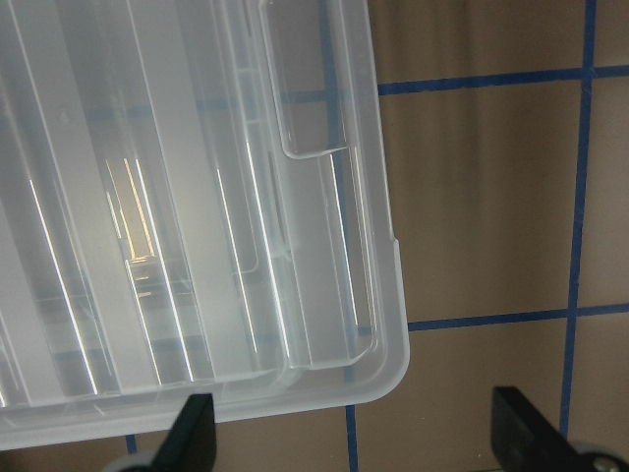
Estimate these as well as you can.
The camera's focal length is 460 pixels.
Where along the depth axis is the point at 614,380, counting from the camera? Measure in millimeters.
501 millimeters.
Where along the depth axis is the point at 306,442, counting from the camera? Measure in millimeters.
513 millimeters.
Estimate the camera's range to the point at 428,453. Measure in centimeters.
52.0 centimeters.
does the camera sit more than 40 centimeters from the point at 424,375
Yes.
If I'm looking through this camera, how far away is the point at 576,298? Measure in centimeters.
47.6 centimeters.
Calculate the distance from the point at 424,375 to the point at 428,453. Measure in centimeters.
10.2 centimeters.
